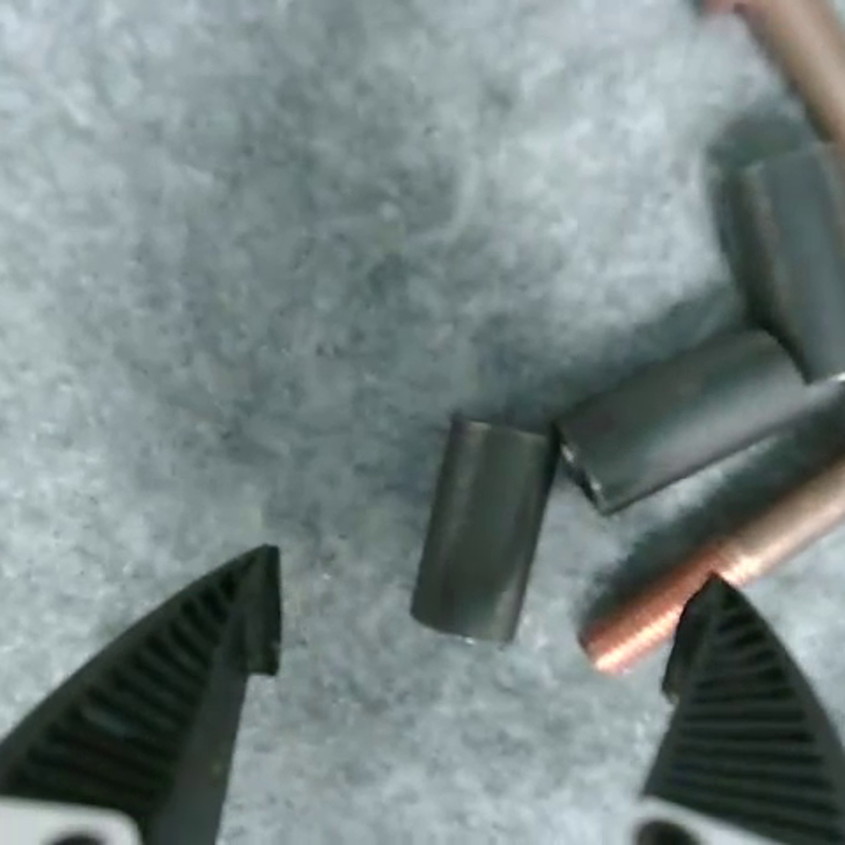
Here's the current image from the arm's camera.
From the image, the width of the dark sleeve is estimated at 1.7 cm.
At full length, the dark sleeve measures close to 3.3 cm.
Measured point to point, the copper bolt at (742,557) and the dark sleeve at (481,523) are 4.1 cm apart.
